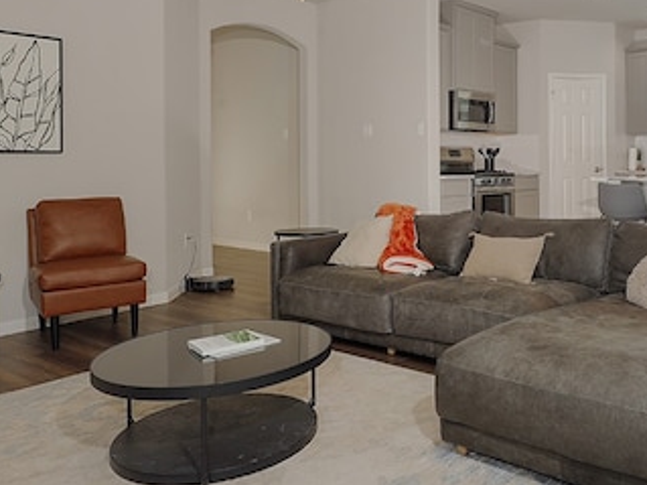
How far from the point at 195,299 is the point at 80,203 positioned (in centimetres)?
133

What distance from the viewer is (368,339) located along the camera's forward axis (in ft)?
13.0

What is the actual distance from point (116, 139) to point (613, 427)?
4.10m

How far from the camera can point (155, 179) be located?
5.29 metres

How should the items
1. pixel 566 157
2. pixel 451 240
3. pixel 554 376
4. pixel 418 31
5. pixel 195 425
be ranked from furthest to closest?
pixel 566 157
pixel 418 31
pixel 451 240
pixel 195 425
pixel 554 376

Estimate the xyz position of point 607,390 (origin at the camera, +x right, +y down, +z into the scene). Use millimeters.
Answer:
(894, 460, 2082)

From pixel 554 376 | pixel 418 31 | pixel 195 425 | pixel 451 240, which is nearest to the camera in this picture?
pixel 554 376

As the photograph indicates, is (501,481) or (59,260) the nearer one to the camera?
(501,481)

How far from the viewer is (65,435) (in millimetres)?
2914

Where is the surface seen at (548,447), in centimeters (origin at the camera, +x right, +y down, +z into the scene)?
(75, 67, 223)

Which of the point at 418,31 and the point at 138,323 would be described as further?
the point at 418,31

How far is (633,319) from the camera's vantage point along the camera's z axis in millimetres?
2892

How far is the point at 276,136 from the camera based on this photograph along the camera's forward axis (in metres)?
8.16

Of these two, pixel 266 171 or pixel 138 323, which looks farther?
pixel 266 171

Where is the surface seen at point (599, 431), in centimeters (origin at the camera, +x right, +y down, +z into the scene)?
(86, 58, 208)

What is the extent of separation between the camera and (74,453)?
8.97 ft

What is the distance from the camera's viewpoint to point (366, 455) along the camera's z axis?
8.51 ft

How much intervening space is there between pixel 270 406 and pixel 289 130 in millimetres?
5419

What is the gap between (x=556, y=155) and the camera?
7.90 meters

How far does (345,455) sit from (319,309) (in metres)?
1.57

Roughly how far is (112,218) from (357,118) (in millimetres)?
2960

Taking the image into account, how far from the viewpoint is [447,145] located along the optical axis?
7345 mm

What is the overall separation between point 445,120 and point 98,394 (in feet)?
15.3
